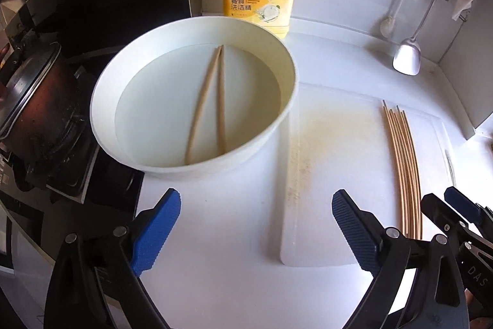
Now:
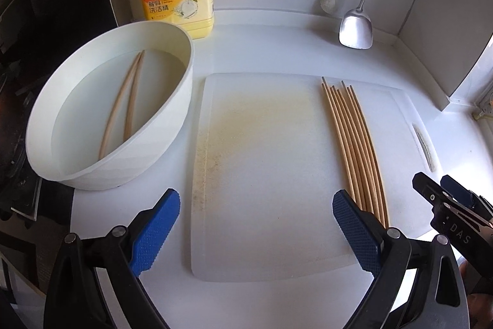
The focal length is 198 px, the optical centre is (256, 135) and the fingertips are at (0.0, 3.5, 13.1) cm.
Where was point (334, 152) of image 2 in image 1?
[391, 166]
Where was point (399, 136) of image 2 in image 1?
[434, 160]
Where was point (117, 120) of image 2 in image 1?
[205, 114]
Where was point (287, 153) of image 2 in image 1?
[360, 164]
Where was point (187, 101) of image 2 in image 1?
[287, 110]
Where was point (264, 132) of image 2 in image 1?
[342, 143]
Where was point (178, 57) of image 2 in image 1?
[263, 61]
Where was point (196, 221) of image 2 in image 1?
[289, 214]
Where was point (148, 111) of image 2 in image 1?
[242, 112]
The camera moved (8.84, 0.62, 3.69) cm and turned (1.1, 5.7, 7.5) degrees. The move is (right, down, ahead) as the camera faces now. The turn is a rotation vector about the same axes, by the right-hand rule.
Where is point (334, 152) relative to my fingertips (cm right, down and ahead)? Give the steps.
Match in image 1: (391, 166)
Lens distortion: too large to triangulate
Depth ≈ 23.0 cm
Right of the camera ≈ 9.6 cm
Down from the camera ≈ 2.0 cm
From the fingertips = (right, down, depth) - fingertips = (9.6, 2.0, 23.0) - (0.0, 3.5, 13.1) = (9.6, -1.5, 9.9) cm
Between the fingers? no
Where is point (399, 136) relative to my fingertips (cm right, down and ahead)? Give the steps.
Match in image 1: (434, 160)
Lens distortion: too large to triangulate
Depth ≈ 25.6 cm
Right of the camera ≈ 22.8 cm
Down from the camera ≈ 0.1 cm
From the fingertips = (right, down, depth) - fingertips = (22.8, 0.1, 25.6) - (0.0, 3.5, 13.1) = (22.8, -3.4, 12.5) cm
Between the fingers? no
